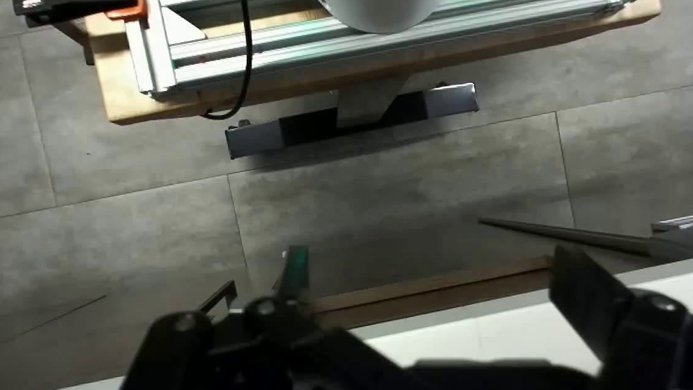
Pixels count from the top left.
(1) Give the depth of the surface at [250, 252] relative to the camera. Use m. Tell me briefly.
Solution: Maybe 1.35m.
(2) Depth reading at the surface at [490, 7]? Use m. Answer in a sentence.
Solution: It's about 0.55m away.
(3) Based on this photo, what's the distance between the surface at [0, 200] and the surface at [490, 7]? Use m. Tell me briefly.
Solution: approx 1.44m
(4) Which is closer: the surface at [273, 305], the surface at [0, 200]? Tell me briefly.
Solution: The surface at [273, 305], by the look of it.
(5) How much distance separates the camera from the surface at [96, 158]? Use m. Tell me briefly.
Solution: 1.34m.
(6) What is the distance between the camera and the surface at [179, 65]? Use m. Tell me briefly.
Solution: Around 0.52m.
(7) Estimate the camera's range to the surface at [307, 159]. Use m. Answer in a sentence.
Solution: I'd estimate 1.36m.
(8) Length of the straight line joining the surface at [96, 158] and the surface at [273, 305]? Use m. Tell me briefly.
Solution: About 1.42m.
